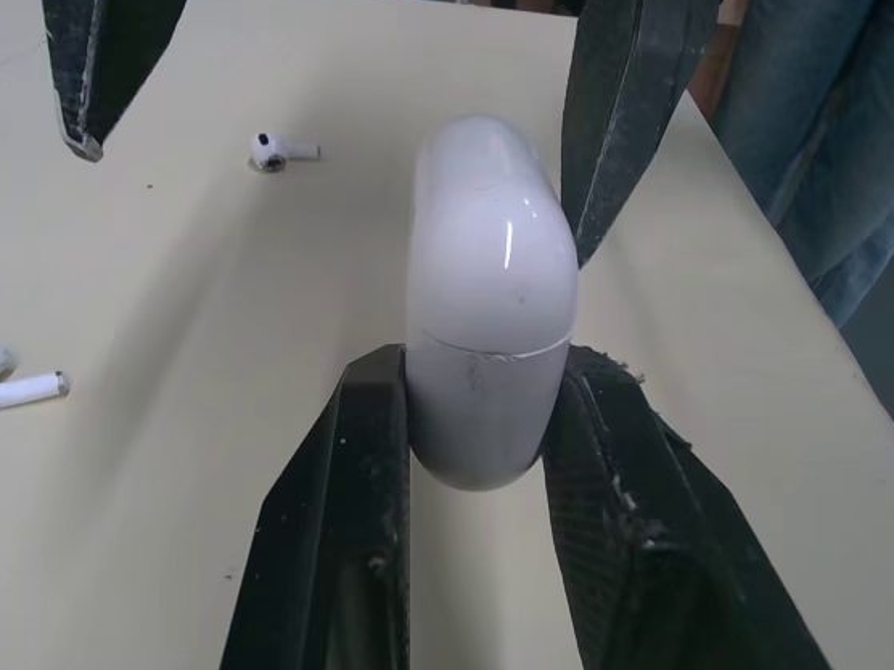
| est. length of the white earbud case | 5.0 cm |
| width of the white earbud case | 1.9 cm |
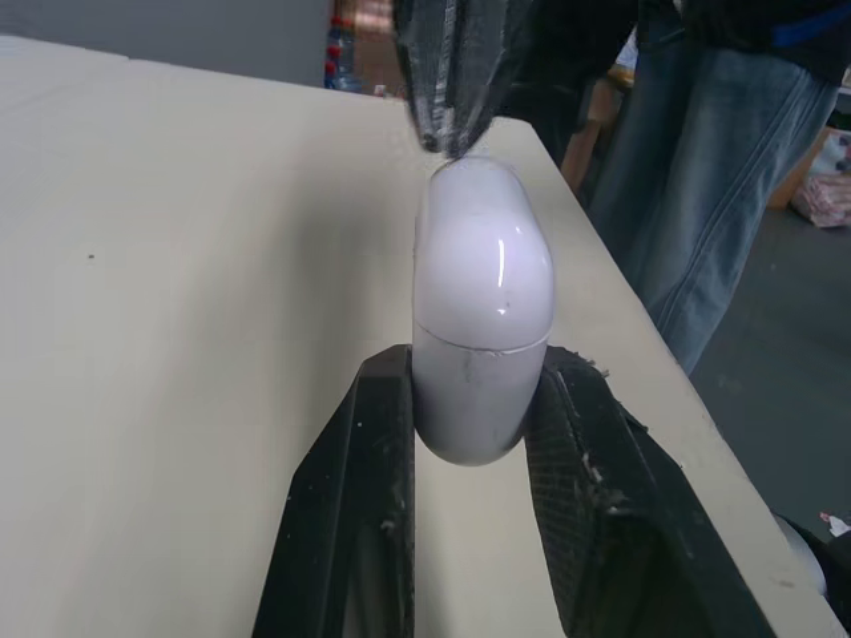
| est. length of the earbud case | 4.9 cm |
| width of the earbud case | 1.9 cm |
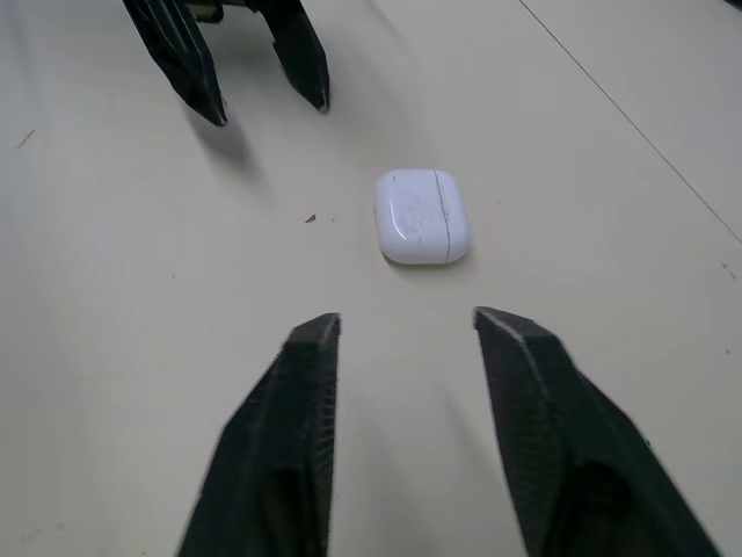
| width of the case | 4.2 cm |
